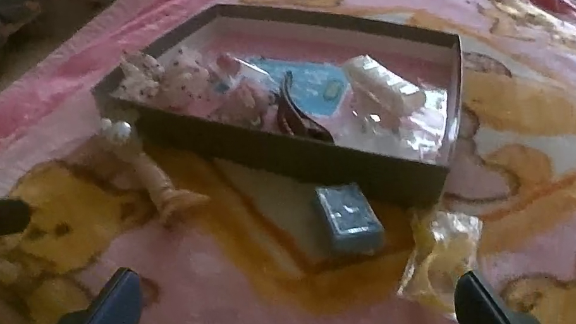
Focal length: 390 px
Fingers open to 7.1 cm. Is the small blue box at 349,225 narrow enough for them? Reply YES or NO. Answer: YES
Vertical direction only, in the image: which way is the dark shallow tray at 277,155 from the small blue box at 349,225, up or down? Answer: up
